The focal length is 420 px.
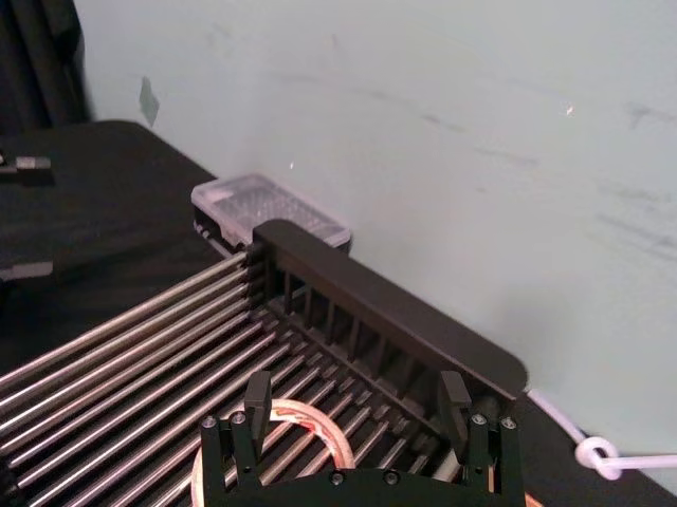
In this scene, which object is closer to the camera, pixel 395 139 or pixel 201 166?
pixel 395 139

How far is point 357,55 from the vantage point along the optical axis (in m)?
0.325

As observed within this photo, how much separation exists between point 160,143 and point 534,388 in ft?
2.020

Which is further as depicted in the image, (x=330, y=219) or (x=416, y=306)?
(x=330, y=219)

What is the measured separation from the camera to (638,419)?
27.6 centimetres

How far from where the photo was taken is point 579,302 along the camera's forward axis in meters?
0.273

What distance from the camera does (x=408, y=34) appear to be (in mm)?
286

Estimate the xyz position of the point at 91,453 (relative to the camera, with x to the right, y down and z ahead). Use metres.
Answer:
(-0.156, 0.121, 0.257)

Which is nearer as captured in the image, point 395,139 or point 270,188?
point 395,139

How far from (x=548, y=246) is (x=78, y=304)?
0.384 meters

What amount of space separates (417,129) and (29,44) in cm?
81.7

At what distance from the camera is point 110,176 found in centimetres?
55.2

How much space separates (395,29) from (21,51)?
31.56 inches

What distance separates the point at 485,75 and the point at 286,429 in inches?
10.35

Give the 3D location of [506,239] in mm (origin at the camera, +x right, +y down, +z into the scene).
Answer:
(117, -15, 293)

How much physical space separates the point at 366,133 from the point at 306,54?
0.093 m

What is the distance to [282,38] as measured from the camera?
37.8 cm

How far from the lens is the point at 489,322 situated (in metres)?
0.333

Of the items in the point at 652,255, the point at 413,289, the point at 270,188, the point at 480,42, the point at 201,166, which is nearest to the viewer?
the point at 652,255

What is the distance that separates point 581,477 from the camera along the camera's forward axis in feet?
0.920

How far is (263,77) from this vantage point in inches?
16.52

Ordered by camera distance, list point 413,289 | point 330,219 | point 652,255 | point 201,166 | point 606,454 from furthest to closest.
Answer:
1. point 201,166
2. point 330,219
3. point 413,289
4. point 606,454
5. point 652,255

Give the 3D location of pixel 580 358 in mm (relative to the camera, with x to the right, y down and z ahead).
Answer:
(167, 69, 288)
